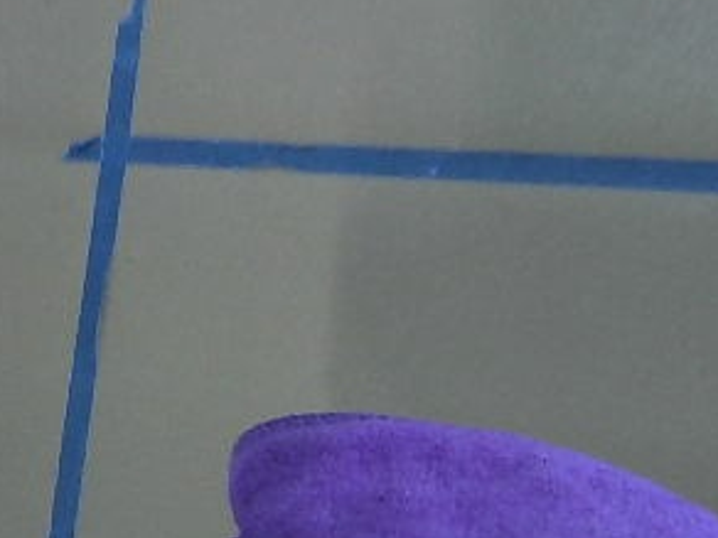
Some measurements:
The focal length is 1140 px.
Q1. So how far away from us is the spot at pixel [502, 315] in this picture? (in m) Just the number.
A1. 0.359

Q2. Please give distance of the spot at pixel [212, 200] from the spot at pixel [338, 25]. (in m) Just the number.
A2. 0.072

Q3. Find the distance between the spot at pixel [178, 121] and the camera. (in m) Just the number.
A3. 0.398

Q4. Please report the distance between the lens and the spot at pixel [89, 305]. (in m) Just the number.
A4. 0.396

